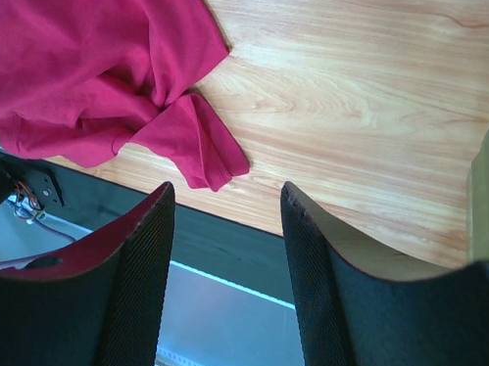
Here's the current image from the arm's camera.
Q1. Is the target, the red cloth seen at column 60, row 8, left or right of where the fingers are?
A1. Left, that's it.

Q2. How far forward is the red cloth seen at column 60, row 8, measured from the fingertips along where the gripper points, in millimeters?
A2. 169 mm in the pointing direction.

